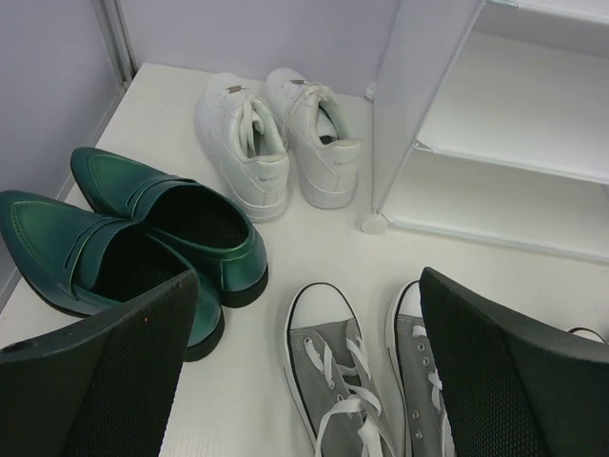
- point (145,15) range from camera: 59.9 centimeters
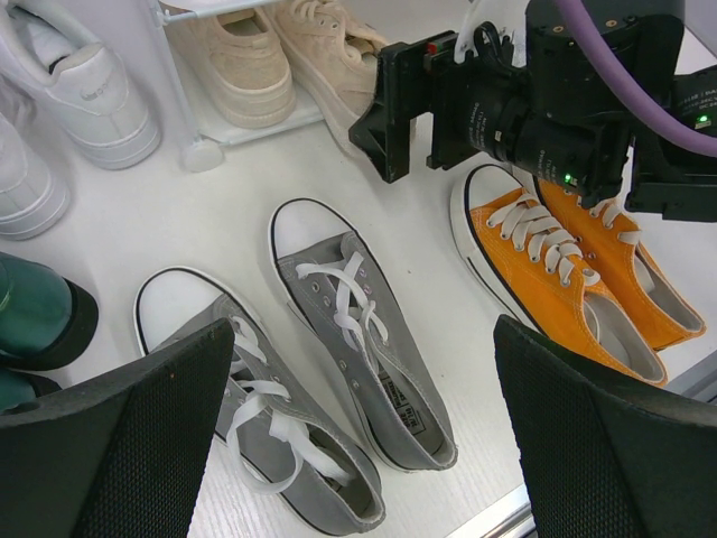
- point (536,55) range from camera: 22.1 centimeters
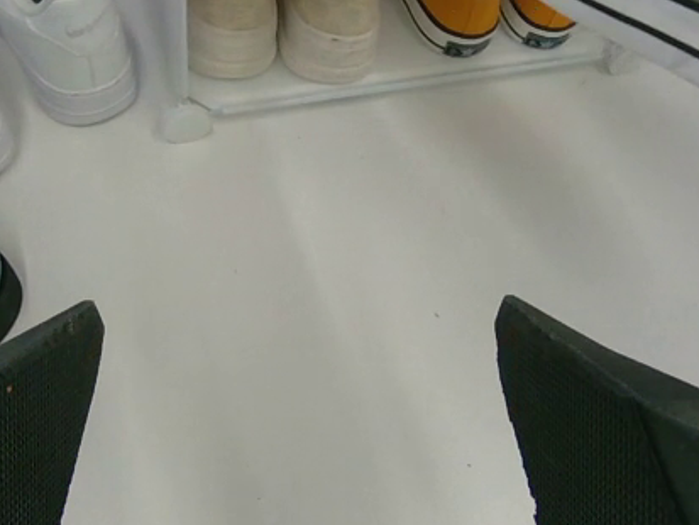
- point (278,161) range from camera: 49.8 centimeters
